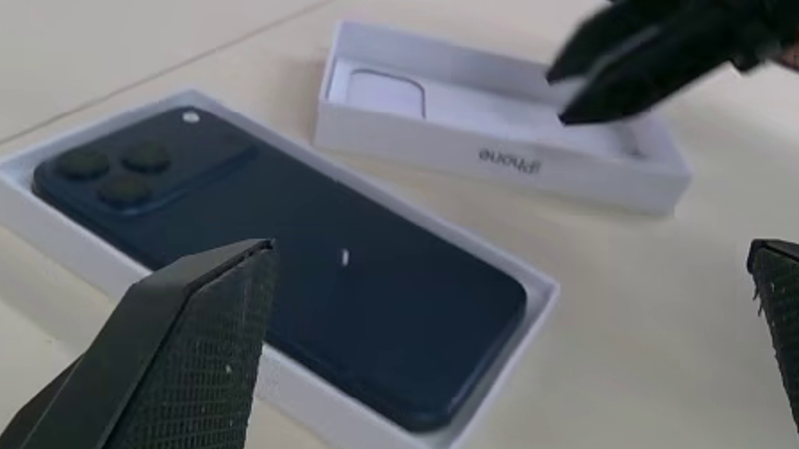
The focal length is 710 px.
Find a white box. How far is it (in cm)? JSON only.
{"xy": [405, 98], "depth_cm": 37.3}
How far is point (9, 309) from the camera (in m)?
0.21
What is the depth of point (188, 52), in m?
0.36
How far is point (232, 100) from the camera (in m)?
0.33
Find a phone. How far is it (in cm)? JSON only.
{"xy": [386, 309], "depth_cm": 22.5}
